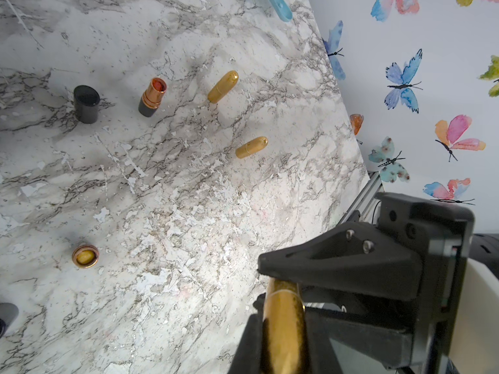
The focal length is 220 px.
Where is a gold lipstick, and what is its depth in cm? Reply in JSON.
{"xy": [284, 343], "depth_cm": 7.4}
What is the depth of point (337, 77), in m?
0.693
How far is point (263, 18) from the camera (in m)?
0.454
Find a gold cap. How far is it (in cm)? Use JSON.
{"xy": [229, 79], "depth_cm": 30.7}
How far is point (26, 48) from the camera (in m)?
0.222
